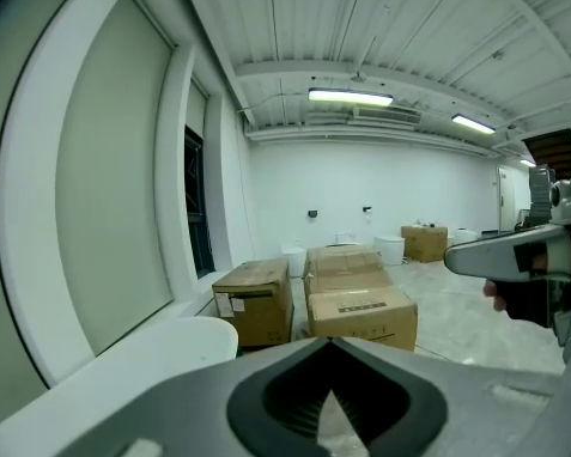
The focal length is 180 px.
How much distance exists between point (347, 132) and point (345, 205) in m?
1.276

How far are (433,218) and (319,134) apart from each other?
9.407 ft

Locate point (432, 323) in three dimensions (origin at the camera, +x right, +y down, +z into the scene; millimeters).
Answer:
(1131, 742, 1001)

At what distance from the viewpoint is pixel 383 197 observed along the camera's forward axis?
309.2cm

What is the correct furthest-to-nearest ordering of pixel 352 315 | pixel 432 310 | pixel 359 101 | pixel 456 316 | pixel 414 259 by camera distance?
pixel 414 259 > pixel 359 101 > pixel 432 310 > pixel 456 316 > pixel 352 315

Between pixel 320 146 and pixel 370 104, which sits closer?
pixel 370 104

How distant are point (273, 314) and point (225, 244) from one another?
3.663ft

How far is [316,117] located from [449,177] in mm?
3092

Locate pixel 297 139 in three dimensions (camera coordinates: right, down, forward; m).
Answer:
(0.169, -1.604, 3.144)

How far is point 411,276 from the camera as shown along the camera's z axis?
2007mm

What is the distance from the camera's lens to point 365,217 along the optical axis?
3.140 m

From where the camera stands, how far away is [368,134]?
2795 mm

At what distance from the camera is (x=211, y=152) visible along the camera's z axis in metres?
1.968

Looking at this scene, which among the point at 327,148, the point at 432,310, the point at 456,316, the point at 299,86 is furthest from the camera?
the point at 327,148

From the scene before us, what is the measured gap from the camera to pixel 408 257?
277.5 centimetres

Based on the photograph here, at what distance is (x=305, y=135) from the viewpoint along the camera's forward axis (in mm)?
3108

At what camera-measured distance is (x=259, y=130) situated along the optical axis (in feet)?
9.580

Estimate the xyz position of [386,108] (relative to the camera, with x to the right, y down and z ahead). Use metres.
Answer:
(1.455, -1.943, 2.310)

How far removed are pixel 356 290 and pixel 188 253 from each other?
1146mm

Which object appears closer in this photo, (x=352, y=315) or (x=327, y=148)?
(x=352, y=315)

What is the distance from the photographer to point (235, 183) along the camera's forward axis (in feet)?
7.681

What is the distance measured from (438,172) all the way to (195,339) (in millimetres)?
4580

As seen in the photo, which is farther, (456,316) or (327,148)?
(327,148)
